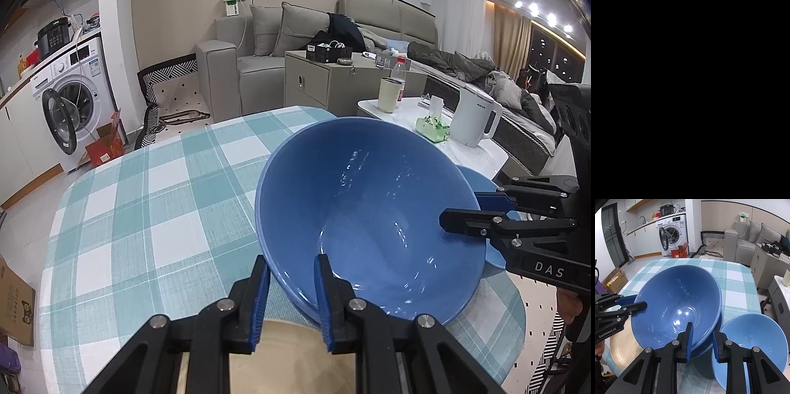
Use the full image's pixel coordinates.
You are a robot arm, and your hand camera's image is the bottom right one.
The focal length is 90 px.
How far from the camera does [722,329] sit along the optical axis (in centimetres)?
14.2

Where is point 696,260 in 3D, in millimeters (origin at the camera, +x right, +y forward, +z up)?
(21, 512, 209)

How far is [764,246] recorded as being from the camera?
21.26 inches

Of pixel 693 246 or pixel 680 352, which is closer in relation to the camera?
pixel 680 352

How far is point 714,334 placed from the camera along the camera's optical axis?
0.090 m

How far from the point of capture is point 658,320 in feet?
0.602

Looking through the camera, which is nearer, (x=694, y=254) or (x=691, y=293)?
(x=691, y=293)

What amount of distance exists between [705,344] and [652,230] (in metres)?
2.171

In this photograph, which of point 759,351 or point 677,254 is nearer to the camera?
point 759,351

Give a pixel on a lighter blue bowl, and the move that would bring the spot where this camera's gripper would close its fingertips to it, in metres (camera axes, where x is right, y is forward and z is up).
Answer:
(757, 341), offset (0.137, 0.031, -0.060)

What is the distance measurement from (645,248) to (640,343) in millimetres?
2448

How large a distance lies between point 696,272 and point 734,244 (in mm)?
1255

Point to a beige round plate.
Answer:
(622, 343)

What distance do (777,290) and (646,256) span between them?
2.682 m

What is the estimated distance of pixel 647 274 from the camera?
0.488 metres

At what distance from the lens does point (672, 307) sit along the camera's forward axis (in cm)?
21.0

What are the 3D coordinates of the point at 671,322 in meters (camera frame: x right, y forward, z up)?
(-0.046, 0.194, -0.056)

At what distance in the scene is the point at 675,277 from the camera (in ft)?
0.643

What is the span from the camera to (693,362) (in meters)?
0.180
